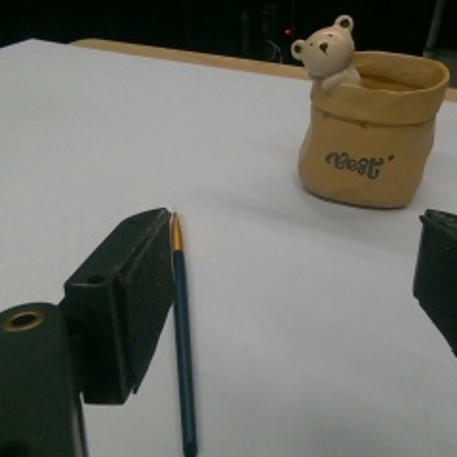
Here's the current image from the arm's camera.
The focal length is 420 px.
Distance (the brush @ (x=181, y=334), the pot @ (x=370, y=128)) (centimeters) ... 15
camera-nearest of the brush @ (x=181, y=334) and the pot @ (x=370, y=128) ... brush
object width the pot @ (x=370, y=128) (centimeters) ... 7
